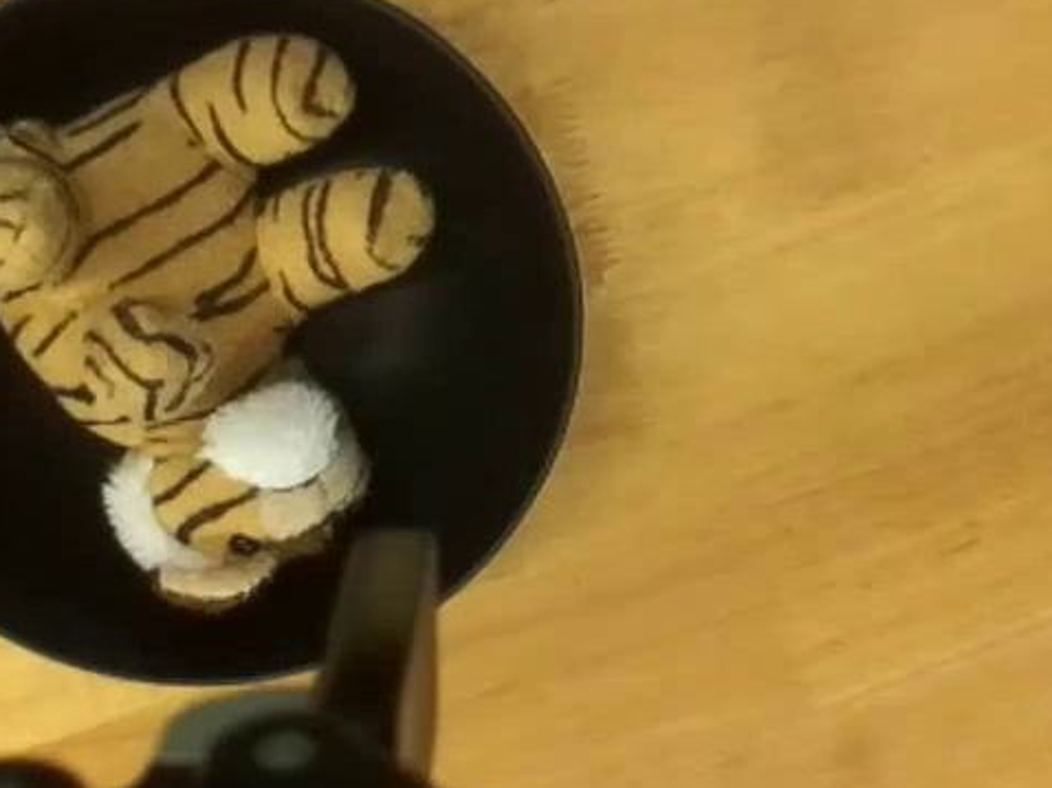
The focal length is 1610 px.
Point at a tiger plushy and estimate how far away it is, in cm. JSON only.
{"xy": [150, 254], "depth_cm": 37.5}
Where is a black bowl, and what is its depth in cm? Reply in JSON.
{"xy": [491, 368], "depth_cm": 41.1}
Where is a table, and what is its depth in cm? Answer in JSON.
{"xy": [1015, 168], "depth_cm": 45.4}
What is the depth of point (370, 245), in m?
0.38
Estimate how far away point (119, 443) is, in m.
0.40
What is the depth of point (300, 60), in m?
0.38
